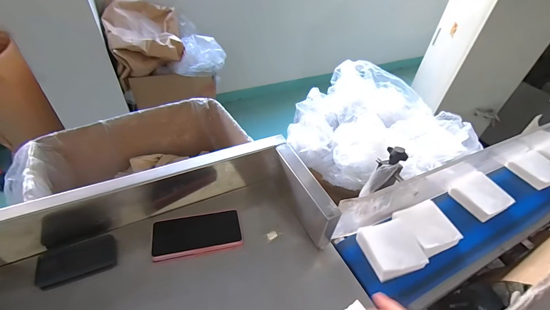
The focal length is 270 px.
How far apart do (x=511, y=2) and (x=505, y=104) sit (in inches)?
21.62

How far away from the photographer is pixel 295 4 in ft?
7.046

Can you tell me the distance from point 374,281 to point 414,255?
0.089m

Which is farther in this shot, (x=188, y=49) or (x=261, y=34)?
(x=261, y=34)

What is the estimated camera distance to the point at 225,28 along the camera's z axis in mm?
2058

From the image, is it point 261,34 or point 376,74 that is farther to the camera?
point 261,34

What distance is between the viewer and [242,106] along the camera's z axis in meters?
2.033

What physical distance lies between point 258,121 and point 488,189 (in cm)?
162.8

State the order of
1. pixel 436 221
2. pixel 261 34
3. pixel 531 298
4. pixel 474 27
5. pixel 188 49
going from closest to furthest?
pixel 531 298 < pixel 436 221 < pixel 474 27 < pixel 188 49 < pixel 261 34

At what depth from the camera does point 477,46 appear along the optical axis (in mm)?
1331

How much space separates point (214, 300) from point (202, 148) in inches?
30.87

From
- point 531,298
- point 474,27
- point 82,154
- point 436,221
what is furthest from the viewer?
point 474,27

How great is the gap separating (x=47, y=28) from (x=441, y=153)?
2.001 metres

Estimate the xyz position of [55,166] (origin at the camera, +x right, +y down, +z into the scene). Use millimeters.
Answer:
(-666, 35, 821)

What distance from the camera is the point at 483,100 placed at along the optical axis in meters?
1.465

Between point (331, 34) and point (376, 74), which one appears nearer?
point (376, 74)

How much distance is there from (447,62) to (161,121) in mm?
1594

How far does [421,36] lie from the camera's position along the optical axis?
2181mm

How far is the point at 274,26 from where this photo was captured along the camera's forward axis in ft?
7.160

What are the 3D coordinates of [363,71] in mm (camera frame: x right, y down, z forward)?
(419, -396, 1275)

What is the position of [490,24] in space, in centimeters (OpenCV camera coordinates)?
(99.8, -60.3, 124.9)

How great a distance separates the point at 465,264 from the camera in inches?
20.52

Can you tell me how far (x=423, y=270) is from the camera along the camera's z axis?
0.505 meters
